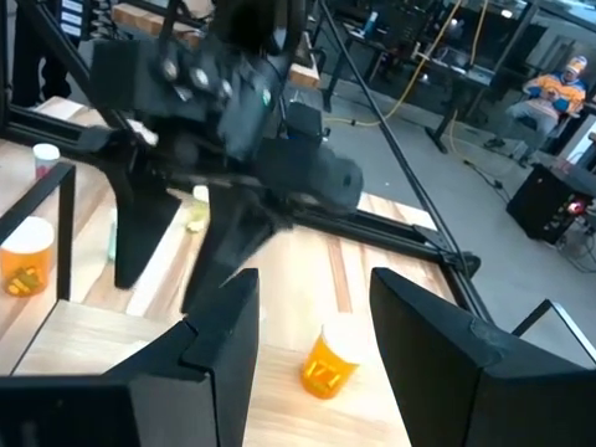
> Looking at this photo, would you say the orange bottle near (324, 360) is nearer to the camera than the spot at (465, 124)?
yes
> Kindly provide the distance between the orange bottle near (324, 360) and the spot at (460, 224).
2793 millimetres
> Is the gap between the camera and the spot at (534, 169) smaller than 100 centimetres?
no
